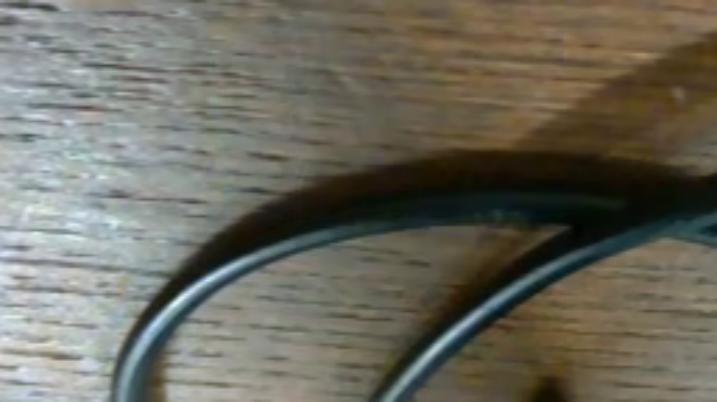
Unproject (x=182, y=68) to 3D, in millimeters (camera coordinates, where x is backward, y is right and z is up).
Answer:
(-79, -14, 11)

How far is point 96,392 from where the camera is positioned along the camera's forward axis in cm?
10.8

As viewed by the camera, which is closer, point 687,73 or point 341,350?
point 687,73

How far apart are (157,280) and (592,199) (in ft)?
0.144

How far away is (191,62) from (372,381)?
1.50 inches

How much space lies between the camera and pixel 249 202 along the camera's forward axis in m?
0.086

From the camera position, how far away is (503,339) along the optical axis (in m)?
0.089

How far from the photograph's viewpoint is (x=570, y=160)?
7.4 cm

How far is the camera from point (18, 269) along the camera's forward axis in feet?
0.324

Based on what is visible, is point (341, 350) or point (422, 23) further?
point (341, 350)

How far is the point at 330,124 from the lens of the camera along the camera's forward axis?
0.079m

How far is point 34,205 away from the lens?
0.093 meters

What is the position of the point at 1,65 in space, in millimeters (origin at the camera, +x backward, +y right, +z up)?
(-84, -29, 12)

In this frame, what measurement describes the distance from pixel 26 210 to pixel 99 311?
13mm

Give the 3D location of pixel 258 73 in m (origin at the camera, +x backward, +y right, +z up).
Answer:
(-0.077, -0.008, 0.010)

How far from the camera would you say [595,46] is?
0.222 ft

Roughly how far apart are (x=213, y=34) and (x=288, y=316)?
31 millimetres

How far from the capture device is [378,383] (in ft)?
0.317

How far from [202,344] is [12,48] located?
3.4cm

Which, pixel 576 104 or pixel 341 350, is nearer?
pixel 576 104
